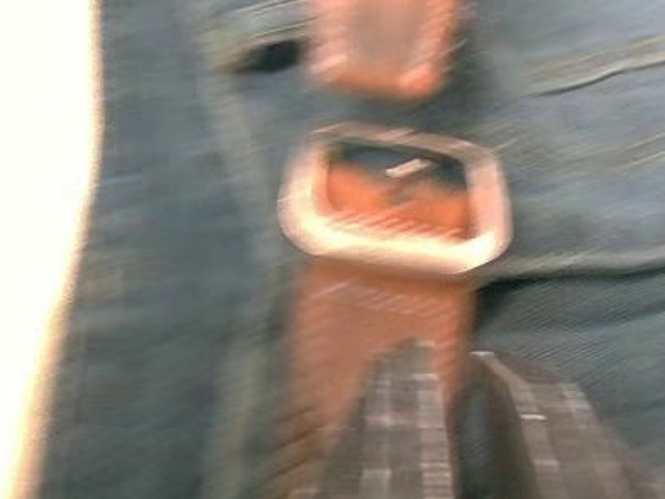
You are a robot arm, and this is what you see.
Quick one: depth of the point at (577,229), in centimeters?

Looks like 15.1 cm.

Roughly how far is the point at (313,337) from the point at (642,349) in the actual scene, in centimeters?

About 7.1 cm.

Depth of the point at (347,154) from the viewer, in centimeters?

Somewhere near 14.8 cm.

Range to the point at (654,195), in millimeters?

Its depth is about 156 mm.

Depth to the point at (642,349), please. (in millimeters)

133 mm from the camera.

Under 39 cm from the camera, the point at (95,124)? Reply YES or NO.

YES.

